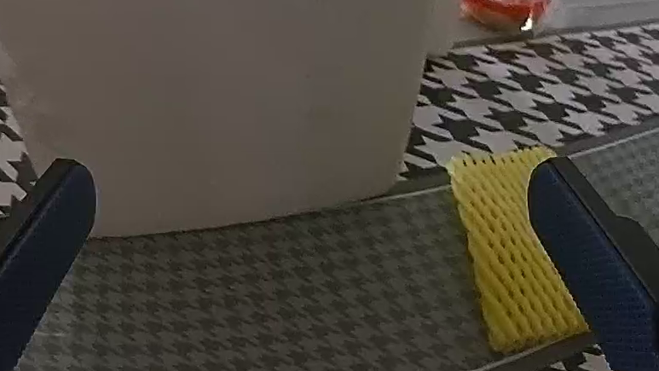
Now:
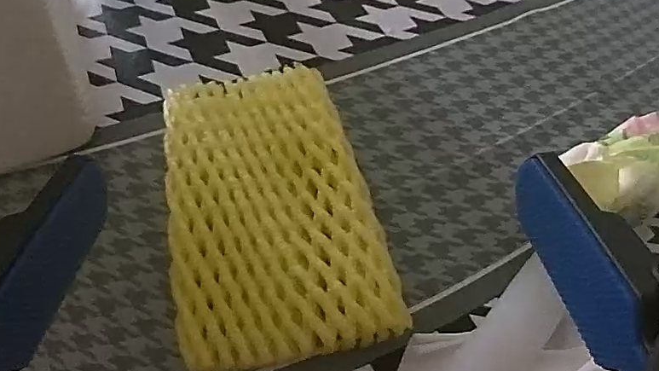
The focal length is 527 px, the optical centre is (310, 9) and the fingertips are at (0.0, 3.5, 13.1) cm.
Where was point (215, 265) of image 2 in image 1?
[510, 269]
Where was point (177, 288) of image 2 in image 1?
[485, 286]
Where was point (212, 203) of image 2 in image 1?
[502, 230]
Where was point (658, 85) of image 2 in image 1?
out of view
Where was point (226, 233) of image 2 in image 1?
[514, 250]
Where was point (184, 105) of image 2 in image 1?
[468, 167]
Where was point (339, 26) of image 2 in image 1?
[552, 123]
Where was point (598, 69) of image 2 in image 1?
out of view
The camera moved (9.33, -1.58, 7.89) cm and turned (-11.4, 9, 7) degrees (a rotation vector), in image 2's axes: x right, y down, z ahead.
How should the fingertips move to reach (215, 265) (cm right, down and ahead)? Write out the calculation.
Same point in image 1: (510, 269)
Lens distortion: too large to triangulate
Depth ≈ 14.7 cm
Right of the camera ≈ -3.0 cm
Down from the camera ≈ 7.9 cm
Offset = (right, down, depth) - fingertips = (-3.0, 7.9, 14.7) - (0.0, 3.5, 13.1) = (-3.0, 4.4, 1.6) cm
Between the fingers? no
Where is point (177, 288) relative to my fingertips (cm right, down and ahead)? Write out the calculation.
Same point in image 1: (485, 286)
Lens distortion: too large to triangulate
Depth ≈ 14.0 cm
Right of the camera ≈ -4.0 cm
Down from the camera ≈ 8.5 cm
Offset = (right, down, depth) - fingertips = (-4.0, 8.5, 14.0) - (0.0, 3.5, 13.1) = (-4.0, 5.0, 0.9) cm
Between the fingers? no
